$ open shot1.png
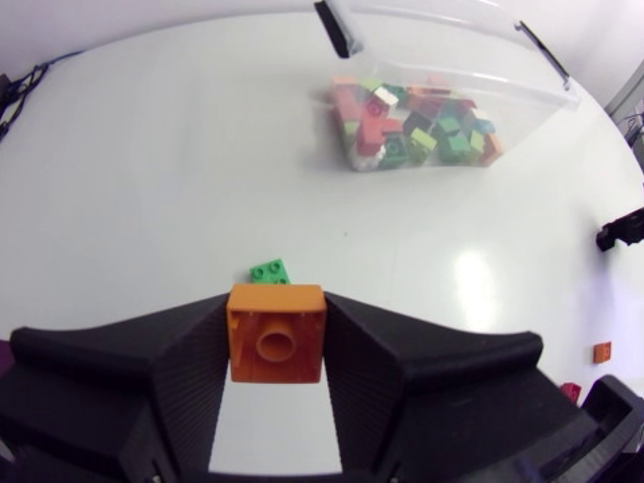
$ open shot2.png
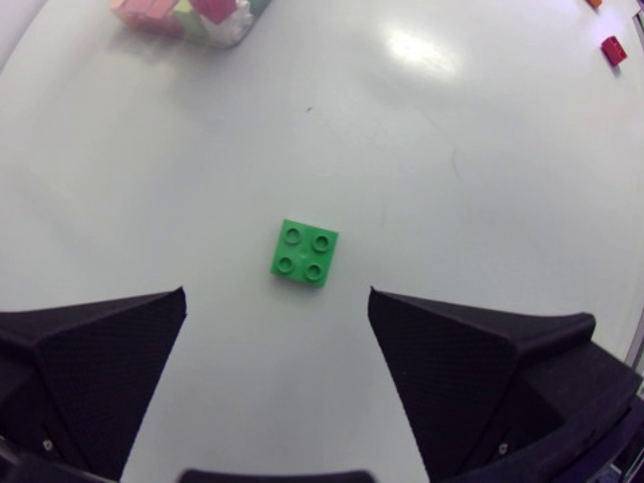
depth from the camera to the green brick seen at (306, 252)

Close to 167 millimetres.

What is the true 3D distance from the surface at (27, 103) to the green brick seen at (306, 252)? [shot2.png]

They're about 349 millimetres apart.

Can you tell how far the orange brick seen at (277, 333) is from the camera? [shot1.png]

95 millimetres or so.

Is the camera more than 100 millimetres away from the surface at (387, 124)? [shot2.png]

yes

